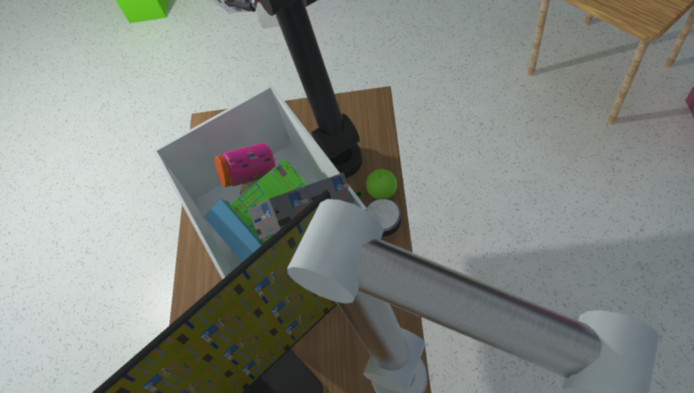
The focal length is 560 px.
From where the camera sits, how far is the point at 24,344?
204.8 cm

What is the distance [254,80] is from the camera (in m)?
2.556

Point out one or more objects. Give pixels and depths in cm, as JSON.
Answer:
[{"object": "block", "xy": [233, 230], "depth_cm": 115.9}, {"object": "box", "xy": [294, 202], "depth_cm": 103.9}, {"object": "jar", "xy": [244, 164], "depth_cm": 120.2}, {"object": "can", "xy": [386, 214], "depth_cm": 128.2}]

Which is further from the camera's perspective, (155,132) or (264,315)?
(155,132)

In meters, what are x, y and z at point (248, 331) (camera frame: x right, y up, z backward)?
(-0.159, -0.217, -0.908)

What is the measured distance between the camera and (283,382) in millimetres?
1147

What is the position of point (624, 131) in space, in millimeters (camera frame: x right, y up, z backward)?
(1058, 248, -2156)

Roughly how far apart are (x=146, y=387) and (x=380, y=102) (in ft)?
3.112

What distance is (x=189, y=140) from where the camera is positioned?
1260mm

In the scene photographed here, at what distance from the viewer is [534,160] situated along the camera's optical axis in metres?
2.144

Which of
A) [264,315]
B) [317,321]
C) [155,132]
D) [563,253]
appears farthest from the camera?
[155,132]

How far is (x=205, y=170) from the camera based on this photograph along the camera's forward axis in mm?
1360

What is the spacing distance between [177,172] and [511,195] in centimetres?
126.6

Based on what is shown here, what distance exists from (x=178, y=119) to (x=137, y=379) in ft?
6.211

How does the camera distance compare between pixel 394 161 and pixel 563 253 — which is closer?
pixel 394 161

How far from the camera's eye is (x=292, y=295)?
3.093 ft

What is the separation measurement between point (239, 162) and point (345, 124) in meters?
0.260

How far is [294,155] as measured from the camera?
1.443m
